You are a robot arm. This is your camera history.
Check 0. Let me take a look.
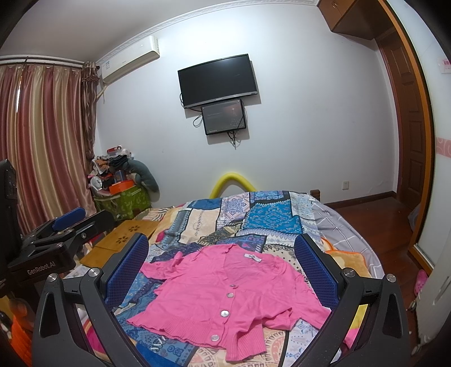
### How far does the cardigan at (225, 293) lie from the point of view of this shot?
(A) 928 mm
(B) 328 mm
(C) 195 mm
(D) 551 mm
(B)

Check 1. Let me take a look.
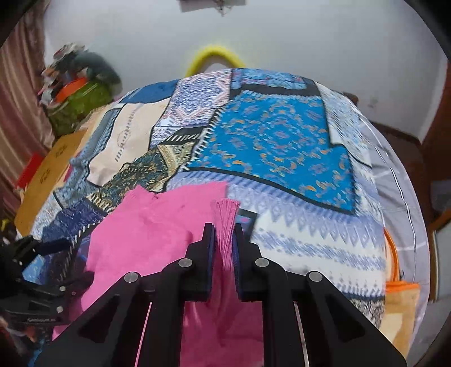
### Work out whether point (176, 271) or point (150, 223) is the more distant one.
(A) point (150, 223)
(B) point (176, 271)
(A)

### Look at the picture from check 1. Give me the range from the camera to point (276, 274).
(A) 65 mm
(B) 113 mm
(A)

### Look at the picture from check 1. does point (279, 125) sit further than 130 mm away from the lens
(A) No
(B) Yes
(B)

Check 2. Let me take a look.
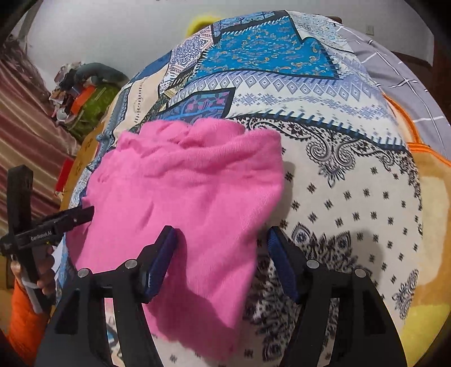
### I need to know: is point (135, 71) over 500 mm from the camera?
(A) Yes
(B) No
(A)

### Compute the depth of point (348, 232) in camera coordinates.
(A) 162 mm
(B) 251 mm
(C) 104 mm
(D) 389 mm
(C)

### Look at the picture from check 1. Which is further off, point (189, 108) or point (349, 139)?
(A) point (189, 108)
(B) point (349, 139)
(A)

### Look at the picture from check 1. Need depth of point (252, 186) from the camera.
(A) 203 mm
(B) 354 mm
(A)

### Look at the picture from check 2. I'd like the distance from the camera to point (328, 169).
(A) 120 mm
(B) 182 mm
(A)

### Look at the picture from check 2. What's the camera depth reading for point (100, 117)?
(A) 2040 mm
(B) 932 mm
(B)

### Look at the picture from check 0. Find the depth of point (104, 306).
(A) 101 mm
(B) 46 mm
(B)

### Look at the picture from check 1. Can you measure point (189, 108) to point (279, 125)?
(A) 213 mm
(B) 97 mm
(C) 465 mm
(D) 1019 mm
(A)

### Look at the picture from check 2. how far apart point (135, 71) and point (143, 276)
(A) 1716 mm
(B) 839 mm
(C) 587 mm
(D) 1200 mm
(A)

